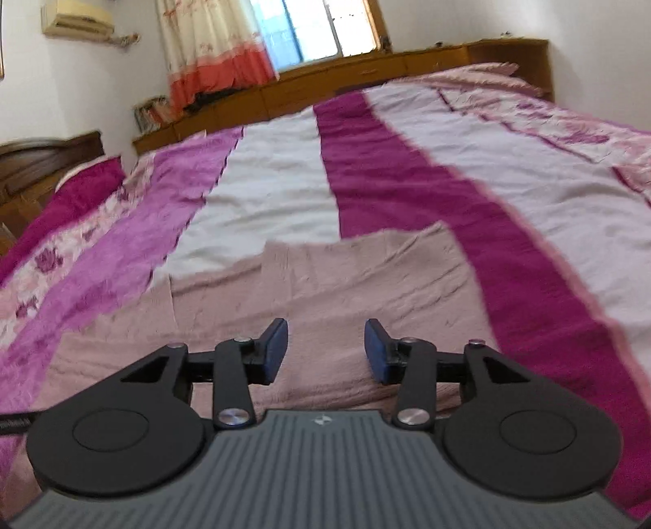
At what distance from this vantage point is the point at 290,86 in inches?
82.27

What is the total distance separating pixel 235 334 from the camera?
243 millimetres

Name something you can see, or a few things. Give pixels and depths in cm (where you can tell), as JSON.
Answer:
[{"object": "cardigan", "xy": [358, 280], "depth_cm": 25.5}, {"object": "curtained window", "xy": [309, 29]}]

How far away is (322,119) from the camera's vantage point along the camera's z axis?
0.936 m

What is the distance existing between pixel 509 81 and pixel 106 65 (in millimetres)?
2892

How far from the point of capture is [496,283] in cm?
21.3

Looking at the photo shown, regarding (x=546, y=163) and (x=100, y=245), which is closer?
(x=546, y=163)

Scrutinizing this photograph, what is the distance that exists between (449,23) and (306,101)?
5.708ft

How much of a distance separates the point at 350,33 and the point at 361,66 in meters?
0.688

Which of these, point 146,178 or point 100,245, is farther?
point 146,178

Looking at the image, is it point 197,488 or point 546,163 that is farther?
point 546,163

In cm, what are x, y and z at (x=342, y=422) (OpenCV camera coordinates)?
(0.4, 3.4, 5.5)

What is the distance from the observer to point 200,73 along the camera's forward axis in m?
2.050

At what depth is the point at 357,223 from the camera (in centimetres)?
35.6

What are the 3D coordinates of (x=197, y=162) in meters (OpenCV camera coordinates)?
(-0.423, -0.303, 0.915)

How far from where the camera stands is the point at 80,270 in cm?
55.3

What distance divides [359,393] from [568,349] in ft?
0.452

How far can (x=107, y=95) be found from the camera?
5.883 ft
